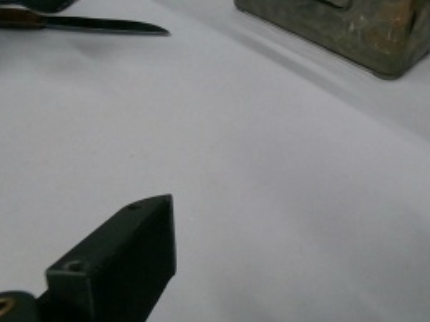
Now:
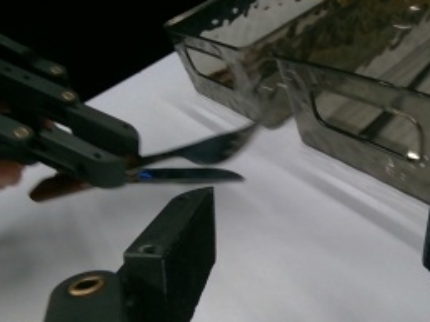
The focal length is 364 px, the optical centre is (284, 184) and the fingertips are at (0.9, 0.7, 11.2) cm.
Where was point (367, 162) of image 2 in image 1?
[298, 24]
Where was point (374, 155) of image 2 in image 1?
[308, 16]
